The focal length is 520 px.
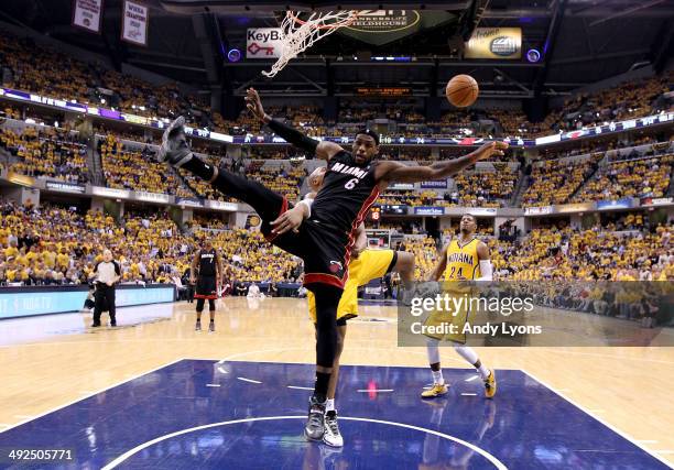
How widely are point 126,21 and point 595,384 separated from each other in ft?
104

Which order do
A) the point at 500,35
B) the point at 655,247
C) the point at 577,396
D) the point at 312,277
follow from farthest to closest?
1. the point at 500,35
2. the point at 655,247
3. the point at 577,396
4. the point at 312,277

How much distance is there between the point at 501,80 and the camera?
137 ft

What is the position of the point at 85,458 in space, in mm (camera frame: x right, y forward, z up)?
(-1719, 3521, -1527)

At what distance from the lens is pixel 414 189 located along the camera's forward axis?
39938mm

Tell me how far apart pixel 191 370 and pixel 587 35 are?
41.0 meters

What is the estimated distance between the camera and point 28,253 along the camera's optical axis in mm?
15500

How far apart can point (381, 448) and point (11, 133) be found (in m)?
32.4

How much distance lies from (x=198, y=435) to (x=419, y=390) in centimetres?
297

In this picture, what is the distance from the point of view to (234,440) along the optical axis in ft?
13.2

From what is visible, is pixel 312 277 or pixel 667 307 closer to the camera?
pixel 312 277

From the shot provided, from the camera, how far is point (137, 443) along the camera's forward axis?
12.8 feet

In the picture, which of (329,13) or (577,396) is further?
(329,13)

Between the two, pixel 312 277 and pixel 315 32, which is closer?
pixel 312 277

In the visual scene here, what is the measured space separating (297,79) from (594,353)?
123 ft

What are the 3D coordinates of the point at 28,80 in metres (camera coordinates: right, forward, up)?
(-18.99, 31.70, 9.48)

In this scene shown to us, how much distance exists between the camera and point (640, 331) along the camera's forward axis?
1323 cm

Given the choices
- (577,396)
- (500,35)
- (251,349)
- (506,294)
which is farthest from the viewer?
(500,35)

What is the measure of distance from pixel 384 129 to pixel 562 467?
40.0 meters

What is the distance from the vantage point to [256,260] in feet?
106

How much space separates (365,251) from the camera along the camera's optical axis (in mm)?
5473

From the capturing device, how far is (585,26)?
1475 inches

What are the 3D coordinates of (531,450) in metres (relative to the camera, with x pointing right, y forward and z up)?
(1.51, 4.01, -1.68)
